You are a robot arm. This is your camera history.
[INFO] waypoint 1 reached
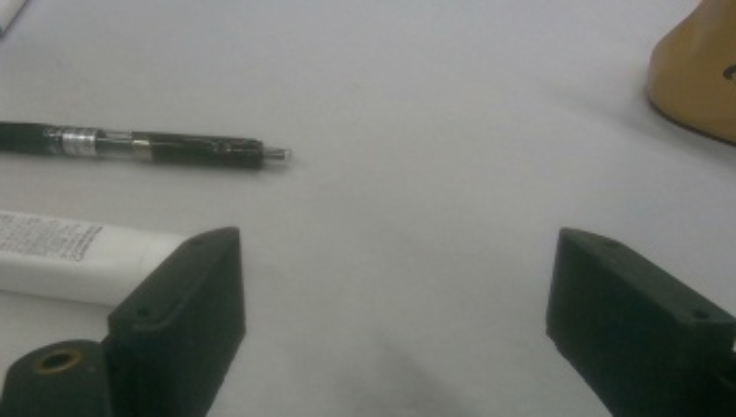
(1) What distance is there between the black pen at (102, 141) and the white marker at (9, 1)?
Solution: about 14.5cm
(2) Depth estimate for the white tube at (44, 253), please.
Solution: about 12.9cm
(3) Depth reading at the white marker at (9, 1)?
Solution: about 25.4cm
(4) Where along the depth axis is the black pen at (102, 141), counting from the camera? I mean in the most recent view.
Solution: about 18.2cm
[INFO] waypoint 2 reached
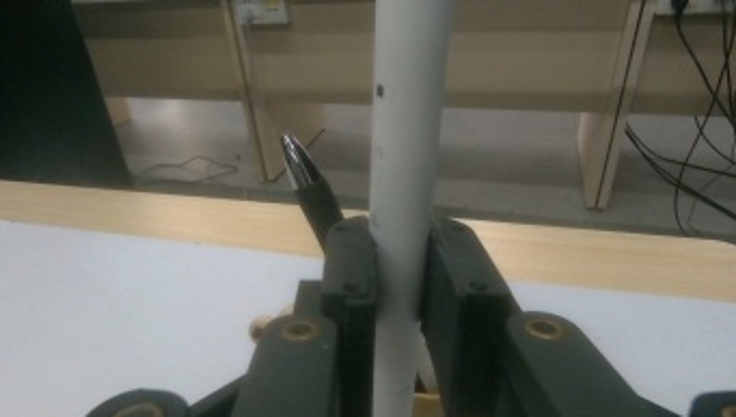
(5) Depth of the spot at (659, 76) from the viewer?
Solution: about 130.3cm
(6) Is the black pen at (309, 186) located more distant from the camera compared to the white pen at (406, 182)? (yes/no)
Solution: yes
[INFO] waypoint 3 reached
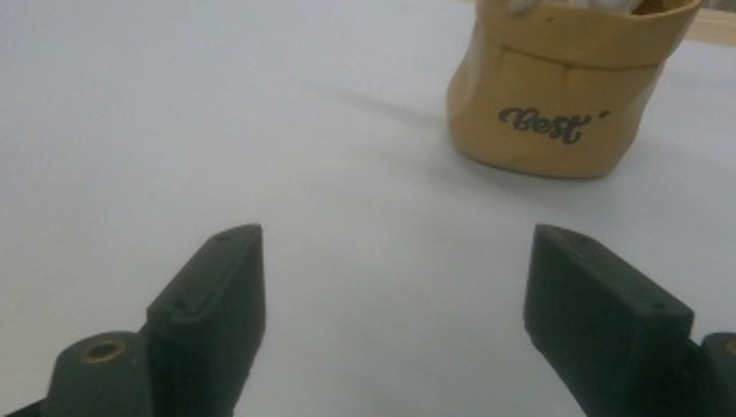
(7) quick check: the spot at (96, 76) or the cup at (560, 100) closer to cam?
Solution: the cup at (560, 100)
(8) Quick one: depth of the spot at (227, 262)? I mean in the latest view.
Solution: about 8.2cm
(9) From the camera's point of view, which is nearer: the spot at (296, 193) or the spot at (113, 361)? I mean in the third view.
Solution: the spot at (113, 361)
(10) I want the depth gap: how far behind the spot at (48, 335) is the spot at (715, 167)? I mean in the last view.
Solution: about 4.9cm
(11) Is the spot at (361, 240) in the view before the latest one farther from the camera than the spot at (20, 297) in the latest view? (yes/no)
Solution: no
